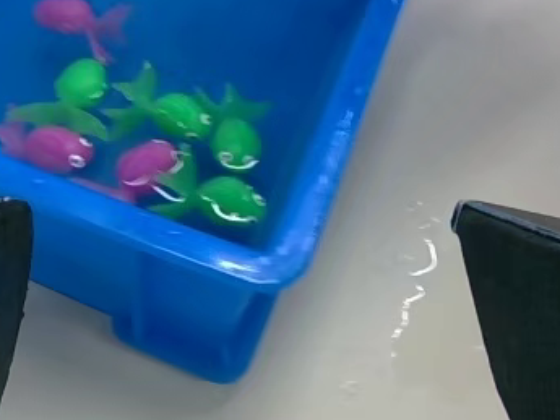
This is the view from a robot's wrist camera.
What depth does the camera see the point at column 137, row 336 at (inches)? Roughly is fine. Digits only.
8
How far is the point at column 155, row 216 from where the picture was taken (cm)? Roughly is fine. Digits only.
15
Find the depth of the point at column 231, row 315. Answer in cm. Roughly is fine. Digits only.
17
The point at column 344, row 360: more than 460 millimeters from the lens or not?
Nope.
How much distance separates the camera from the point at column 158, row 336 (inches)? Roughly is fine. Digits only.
8
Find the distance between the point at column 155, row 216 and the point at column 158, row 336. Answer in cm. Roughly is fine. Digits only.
6
